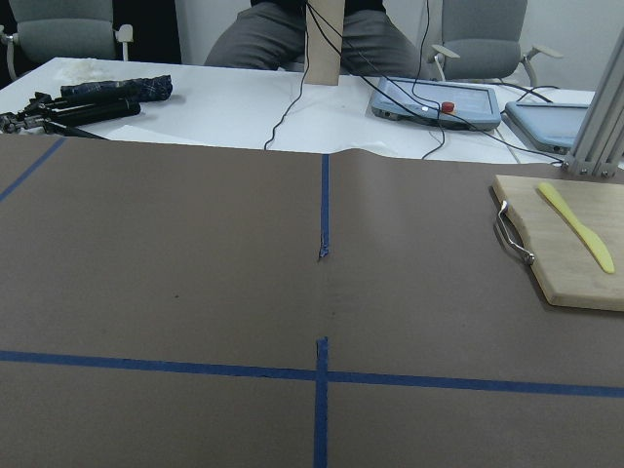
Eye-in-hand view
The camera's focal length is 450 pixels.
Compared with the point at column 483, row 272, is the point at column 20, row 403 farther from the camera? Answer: No
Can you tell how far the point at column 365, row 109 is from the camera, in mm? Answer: That's 1112 mm.
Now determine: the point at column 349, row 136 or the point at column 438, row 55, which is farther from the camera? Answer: The more distant is the point at column 438, row 55.
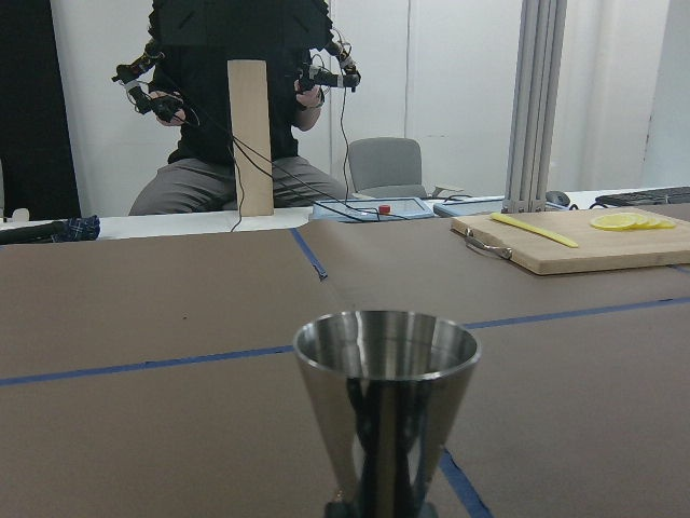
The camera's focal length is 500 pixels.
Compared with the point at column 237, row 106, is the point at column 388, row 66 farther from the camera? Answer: Yes
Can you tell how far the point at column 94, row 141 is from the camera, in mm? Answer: That's 2323 mm.
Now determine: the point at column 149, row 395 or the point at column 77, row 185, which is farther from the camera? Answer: The more distant is the point at column 77, row 185.
